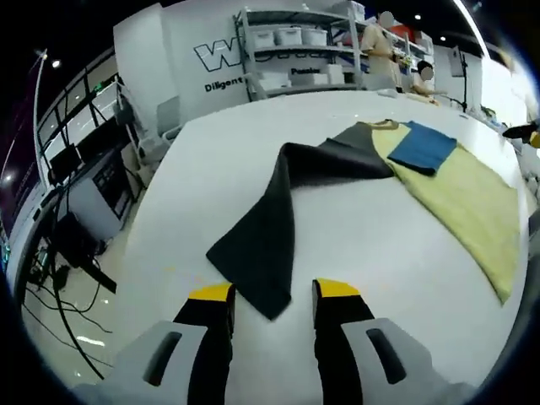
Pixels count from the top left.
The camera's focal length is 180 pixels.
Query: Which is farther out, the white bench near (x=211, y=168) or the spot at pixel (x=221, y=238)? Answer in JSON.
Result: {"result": "white bench near (x=211, y=168)"}
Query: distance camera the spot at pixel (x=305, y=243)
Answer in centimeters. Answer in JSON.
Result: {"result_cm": 15.6}
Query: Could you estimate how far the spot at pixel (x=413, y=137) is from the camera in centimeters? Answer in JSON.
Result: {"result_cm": 28.9}
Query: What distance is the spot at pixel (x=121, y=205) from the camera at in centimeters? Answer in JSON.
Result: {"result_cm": 142.8}
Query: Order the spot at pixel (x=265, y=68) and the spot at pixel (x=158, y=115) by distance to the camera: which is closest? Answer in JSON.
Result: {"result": "spot at pixel (x=158, y=115)"}
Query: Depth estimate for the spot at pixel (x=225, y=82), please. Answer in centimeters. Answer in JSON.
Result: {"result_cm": 200.3}
